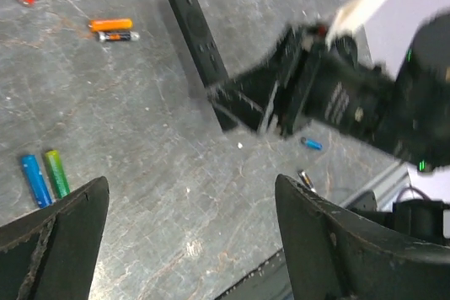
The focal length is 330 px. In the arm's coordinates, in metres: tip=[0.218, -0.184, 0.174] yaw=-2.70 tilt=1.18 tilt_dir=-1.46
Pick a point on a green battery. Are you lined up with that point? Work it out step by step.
Green battery: pixel (56, 173)
Going straight down, the gripper lands at: (70, 196)
Gap right in the image ≈ -0.015 m
Gap up in the image ≈ 0.018 m
Image right, in the arm's axes = (cos(yaw), sin(yaw)) = (cos(-2.70), sin(-2.70)) = (-0.904, -0.427)
Image up, in the arm's axes = (-sin(yaw), cos(yaw)) = (0.427, -0.904)
Move = gap right * image right + gap up * image up = -0.015 * (-0.904, -0.427) + 0.018 * (0.427, -0.904) = (0.021, -0.010) m
Target = tip + move = (0.218, -0.184) + (0.021, -0.010) = (0.239, -0.194) m
Distance to move = sqrt(0.021^2 + (-0.010)^2) = 0.023 m
Lined up (within 0.02 m)? 0.023 >= 0.02, so no
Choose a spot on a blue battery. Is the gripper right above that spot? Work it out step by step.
Blue battery: pixel (30, 166)
Going straight down, the gripper lands at: (70, 196)
Gap right in the image ≈ -0.034 m
Gap up in the image ≈ 0.022 m
Image right, in the arm's axes = (cos(yaw), sin(yaw)) = (cos(-2.70), sin(-2.70)) = (-0.904, -0.427)
Image up, in the arm's axes = (-sin(yaw), cos(yaw)) = (0.427, -0.904)
Move = gap right * image right + gap up * image up = -0.034 * (-0.904, -0.427) + 0.022 * (0.427, -0.904) = (0.040, -0.005) m
Target = tip + move = (0.218, -0.184) + (0.040, -0.005) = (0.258, -0.189) m
Distance to move = sqrt(0.040^2 + (-0.005)^2) = 0.040 m
Lined up (within 0.02 m)? 0.040 >= 0.02, so no
